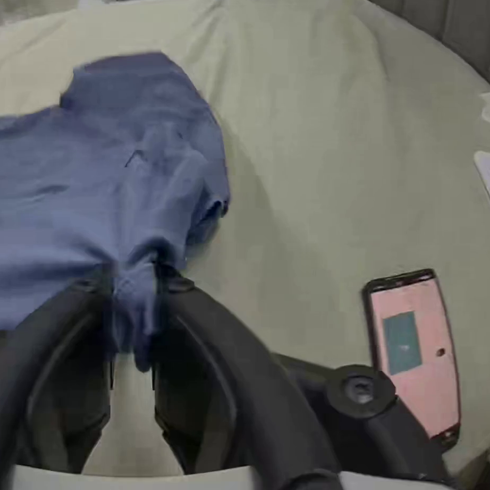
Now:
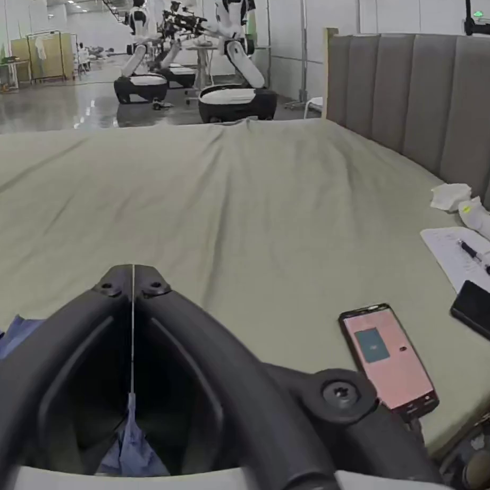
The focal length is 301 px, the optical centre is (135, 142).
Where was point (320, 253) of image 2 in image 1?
[345, 171]
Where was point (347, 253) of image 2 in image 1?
[383, 174]
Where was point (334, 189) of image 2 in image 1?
[363, 76]
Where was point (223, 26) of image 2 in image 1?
out of view
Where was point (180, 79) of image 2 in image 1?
out of view
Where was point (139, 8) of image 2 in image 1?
out of view
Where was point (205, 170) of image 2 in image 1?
[195, 46]
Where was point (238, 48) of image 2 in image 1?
out of view
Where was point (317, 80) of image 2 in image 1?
out of view
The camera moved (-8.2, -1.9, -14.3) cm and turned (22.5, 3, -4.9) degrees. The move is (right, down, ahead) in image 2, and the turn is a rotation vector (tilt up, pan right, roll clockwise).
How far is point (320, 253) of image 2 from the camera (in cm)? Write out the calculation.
Match in image 1: (345, 171)
Lens distortion: too large to triangulate
Depth ~ 38.8 cm
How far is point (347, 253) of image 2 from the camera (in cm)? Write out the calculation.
Match in image 1: (383, 174)
Lens distortion: too large to triangulate
Depth ~ 37.2 cm
